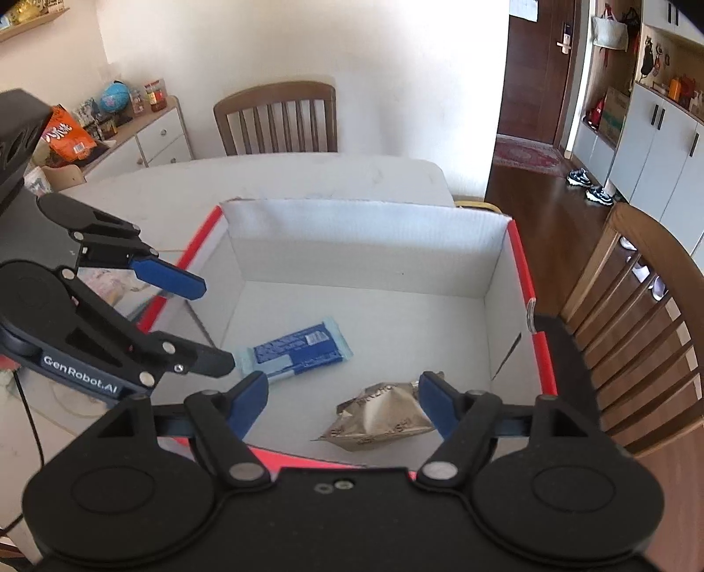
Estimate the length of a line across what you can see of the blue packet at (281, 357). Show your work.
Actual size ≈ 10.1 cm
Edge pixels: (240, 371), (343, 337)
Size in pixels = √((343 - 240)² + (371 - 337)²) = 108 px
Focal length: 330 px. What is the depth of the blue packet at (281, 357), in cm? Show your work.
Depth = focal length · actual size / size in pixels = 330 · 10.1 / 108 = 30.9 cm
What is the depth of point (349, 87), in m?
1.019
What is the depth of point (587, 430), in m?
0.061
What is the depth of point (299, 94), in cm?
99.3
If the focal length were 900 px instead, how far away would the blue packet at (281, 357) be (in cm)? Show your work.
Depth = focal length · actual size / size in pixels = 900 · 10.1 / 108 = 84.2 cm
